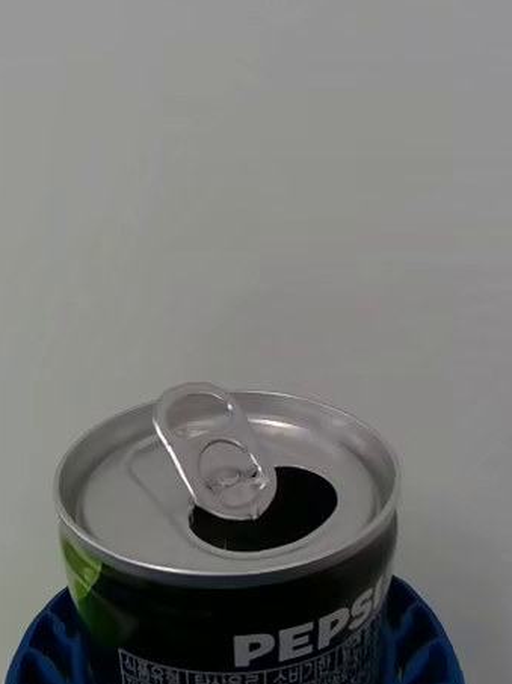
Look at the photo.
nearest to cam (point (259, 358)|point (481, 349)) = Point (481, 349).
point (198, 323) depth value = 22.6 centimetres.
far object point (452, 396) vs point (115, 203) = Point (115, 203).
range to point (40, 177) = 23.5 centimetres.
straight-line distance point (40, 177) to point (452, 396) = 17.5 centimetres.
